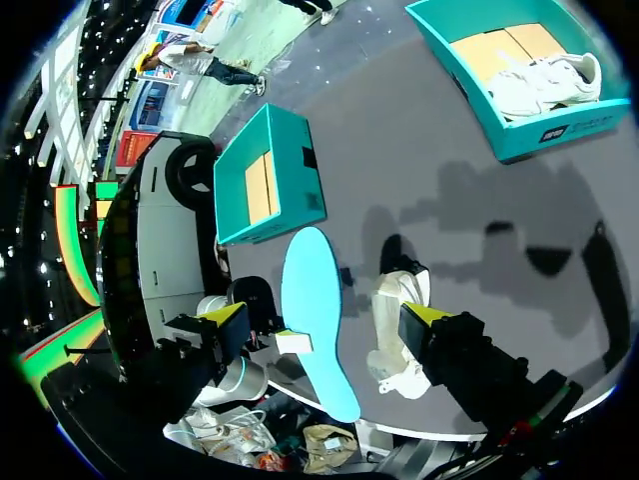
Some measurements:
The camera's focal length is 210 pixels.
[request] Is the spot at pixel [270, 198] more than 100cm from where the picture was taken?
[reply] No.
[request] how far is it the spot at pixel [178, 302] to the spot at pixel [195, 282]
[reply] Approx. 33.8cm.
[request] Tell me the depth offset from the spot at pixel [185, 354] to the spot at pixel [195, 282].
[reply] Approx. 207.9cm.
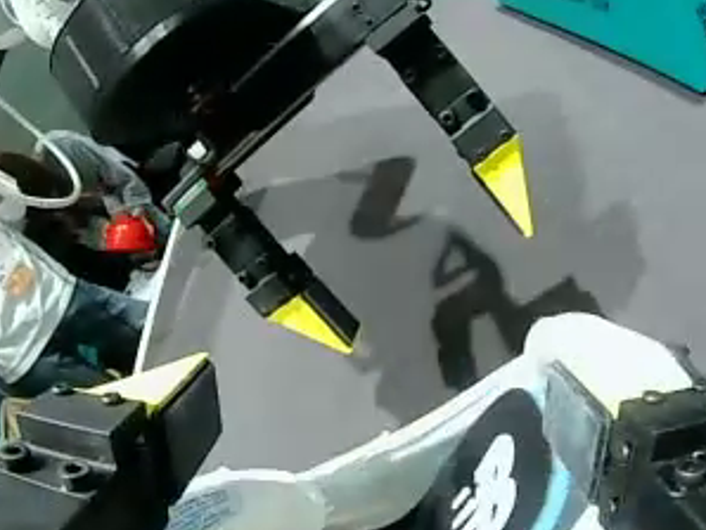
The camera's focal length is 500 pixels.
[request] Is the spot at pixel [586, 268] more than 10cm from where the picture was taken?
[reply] Yes.
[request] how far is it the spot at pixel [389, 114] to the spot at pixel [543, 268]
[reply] Approx. 33.4cm.
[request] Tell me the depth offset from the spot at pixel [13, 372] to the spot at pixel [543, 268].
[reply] Approx. -82.4cm.
